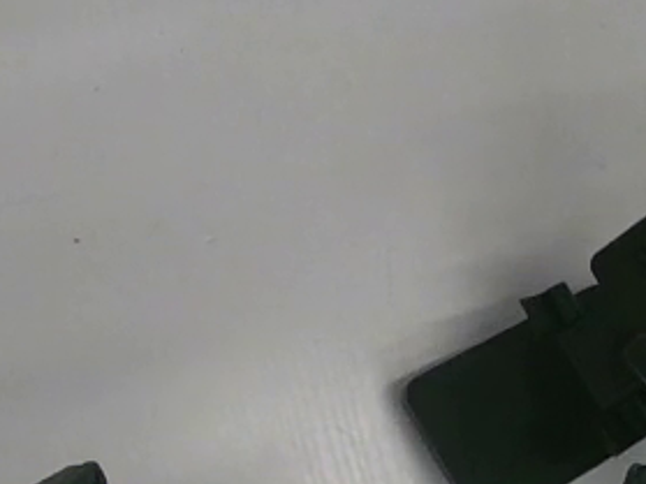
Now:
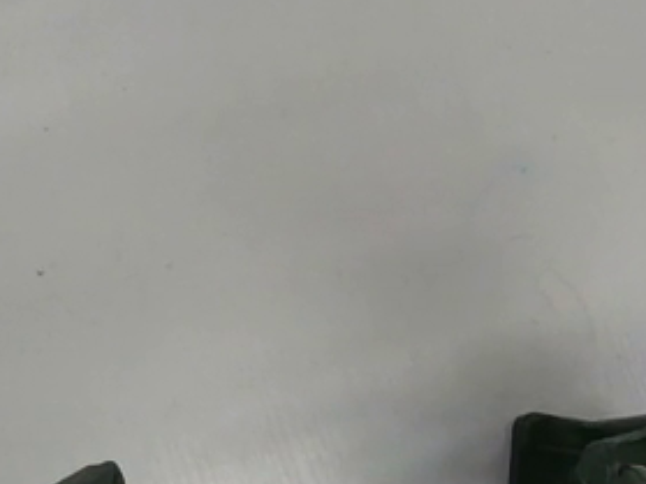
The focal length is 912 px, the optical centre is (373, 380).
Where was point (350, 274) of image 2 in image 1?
[401, 266]
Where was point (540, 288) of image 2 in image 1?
hidden
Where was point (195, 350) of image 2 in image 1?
[229, 334]
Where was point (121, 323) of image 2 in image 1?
[155, 298]
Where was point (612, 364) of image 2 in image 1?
out of view
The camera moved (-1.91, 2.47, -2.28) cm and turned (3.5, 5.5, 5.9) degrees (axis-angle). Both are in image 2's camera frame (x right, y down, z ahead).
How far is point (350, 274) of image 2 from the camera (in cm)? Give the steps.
Match in image 1: (401, 266)
Lens distortion: small
With the camera's turn undone = (401, 266) rotated by (-3.5, -5.5, -5.9) degrees = (305, 324)
Parallax in y = 324 - 274 = 50 px
Pixels from centre = 324 - 380 = -56 px
Depth = (focal length · move down - pixels from centre · move ahead) / parallax = (912 · 2.47 - (-56) · (-2.28)) / 50 = (2252.64 - 127.68) / 50 = 2124.96 / 50 = 42.5 cm
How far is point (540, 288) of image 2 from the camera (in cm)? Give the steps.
Match in image 1: hidden, so can't triangulate
Depth by eye ≈ 44.9 cm
